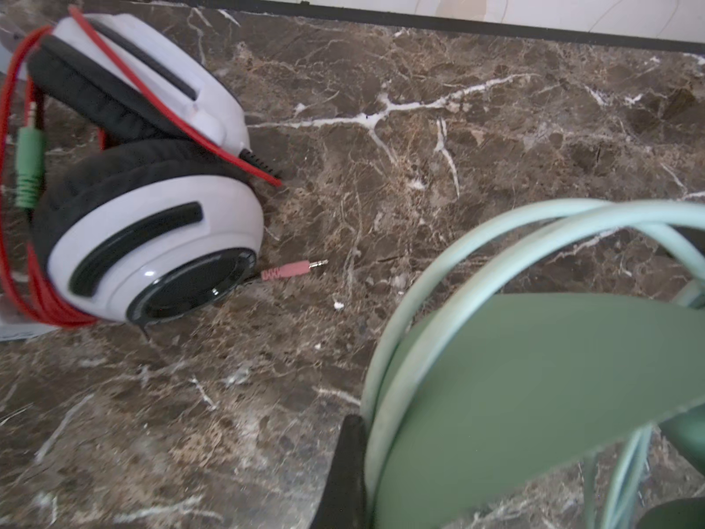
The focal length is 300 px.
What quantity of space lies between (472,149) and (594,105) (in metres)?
0.158

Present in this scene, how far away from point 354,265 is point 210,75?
140mm

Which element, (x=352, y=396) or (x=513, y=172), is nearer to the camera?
(x=352, y=396)

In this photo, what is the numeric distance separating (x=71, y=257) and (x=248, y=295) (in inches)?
4.05

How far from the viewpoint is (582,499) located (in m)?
0.220

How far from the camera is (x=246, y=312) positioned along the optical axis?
0.215m

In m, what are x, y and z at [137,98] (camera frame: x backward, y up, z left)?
(-0.136, 0.068, 0.094)

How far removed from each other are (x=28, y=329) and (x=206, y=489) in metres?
0.137

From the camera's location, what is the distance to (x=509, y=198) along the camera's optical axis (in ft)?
0.854

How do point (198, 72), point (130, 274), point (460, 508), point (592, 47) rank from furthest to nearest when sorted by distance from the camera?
point (592, 47), point (198, 72), point (130, 274), point (460, 508)

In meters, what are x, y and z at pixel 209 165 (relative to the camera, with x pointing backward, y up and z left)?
(-0.143, 0.043, 0.066)

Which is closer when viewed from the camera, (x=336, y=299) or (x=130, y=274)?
(x=130, y=274)

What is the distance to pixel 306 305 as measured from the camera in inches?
8.69

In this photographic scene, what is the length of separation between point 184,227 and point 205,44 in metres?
0.194

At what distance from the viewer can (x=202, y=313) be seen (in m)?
0.211

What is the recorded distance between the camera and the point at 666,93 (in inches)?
12.30

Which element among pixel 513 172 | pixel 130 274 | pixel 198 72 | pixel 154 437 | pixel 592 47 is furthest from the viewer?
pixel 592 47

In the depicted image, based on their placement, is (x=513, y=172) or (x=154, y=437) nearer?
(x=154, y=437)

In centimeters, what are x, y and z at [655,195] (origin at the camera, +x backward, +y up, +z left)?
(-28.4, 6.6, -31.0)

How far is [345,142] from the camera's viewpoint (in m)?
0.248

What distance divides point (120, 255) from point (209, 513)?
16.2 centimetres

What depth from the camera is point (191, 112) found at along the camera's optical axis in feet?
0.470

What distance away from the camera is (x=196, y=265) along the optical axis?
0.141 metres
